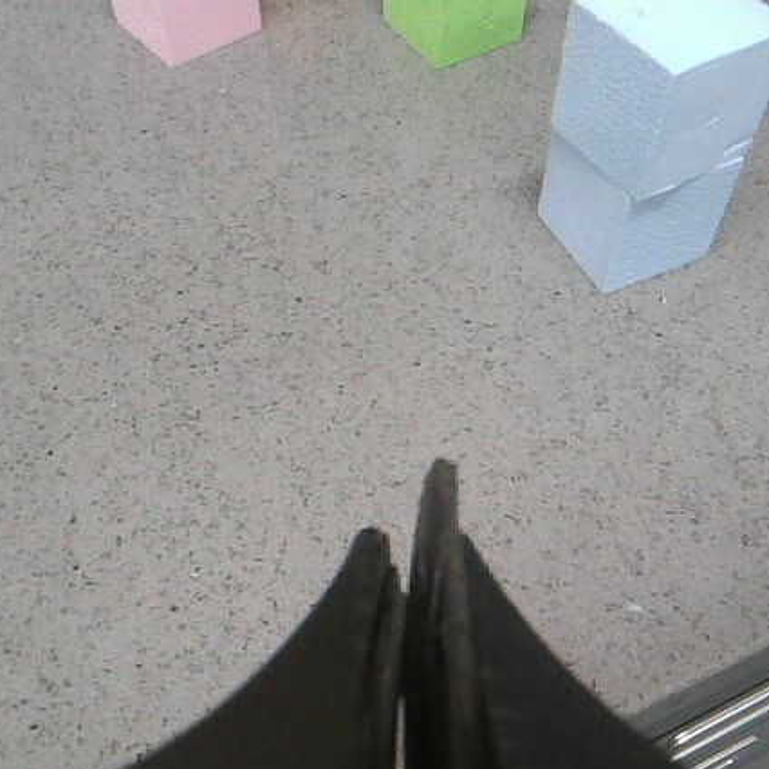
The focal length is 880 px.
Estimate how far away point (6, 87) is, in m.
0.488
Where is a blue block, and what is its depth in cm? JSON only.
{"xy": [667, 82], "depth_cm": 31.6}
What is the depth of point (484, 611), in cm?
9.5
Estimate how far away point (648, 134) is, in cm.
33.5
